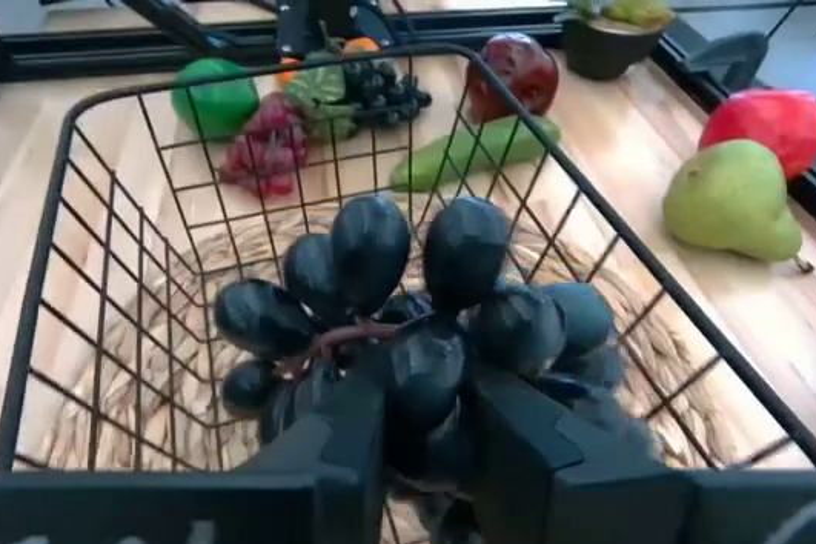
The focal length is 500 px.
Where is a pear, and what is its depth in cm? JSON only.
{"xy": [726, 208], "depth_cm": 33.4}
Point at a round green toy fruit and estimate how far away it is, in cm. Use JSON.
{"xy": [226, 100], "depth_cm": 41.2}
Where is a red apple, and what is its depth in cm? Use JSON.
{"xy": [773, 116], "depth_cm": 37.3}
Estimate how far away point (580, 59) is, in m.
0.529
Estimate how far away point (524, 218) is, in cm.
39.5
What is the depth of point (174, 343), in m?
0.309
